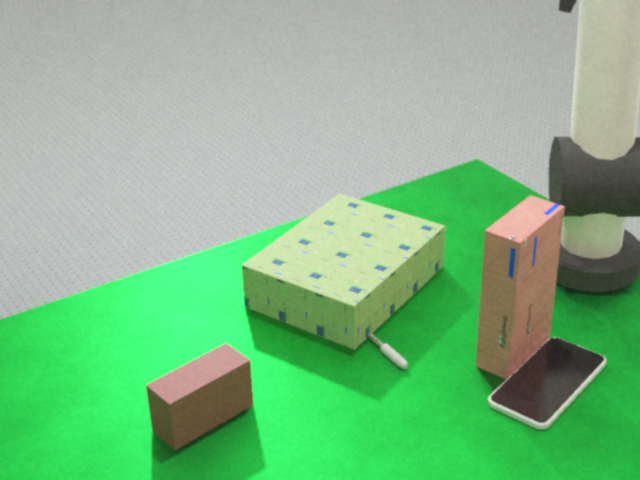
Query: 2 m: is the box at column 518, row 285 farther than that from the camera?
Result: nope
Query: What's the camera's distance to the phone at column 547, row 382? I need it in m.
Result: approximately 1.13 m
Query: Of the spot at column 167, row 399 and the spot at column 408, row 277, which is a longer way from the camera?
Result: the spot at column 408, row 277
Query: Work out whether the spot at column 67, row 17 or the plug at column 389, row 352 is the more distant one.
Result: the spot at column 67, row 17
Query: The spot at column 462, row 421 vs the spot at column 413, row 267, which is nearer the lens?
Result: the spot at column 462, row 421
